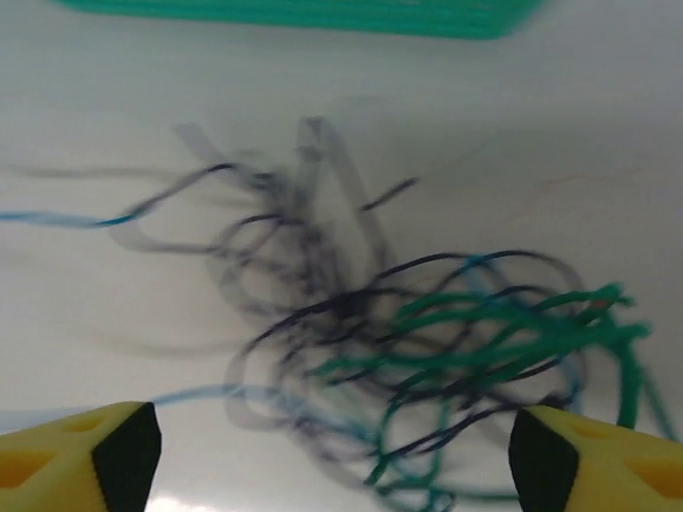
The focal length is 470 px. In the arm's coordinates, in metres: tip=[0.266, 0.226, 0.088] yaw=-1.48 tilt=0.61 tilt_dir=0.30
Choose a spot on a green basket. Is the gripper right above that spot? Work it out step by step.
Green basket: pixel (485, 8)
Going straight down, the gripper lands at: (365, 382)
Error right in the image ≈ 0.041 m
Error up in the image ≈ 0.116 m
Image right, in the arm's axes = (cos(yaw), sin(yaw)) = (cos(-1.48), sin(-1.48)) = (0.091, -0.996)
Image up, in the arm's axes = (-sin(yaw), cos(yaw)) = (0.996, 0.091)
Move = error right × image right + error up × image up = 0.041 × (0.091, -0.996) + 0.116 × (0.996, 0.091) = (0.119, -0.030) m
New position = tip + move = (0.266, 0.226) + (0.119, -0.030) = (0.385, 0.196) m
Length of the move = √(0.119² + (-0.030)²) = 0.123 m
Lined up (within 0.02 m)? 0.123 ≥ 0.02, so no
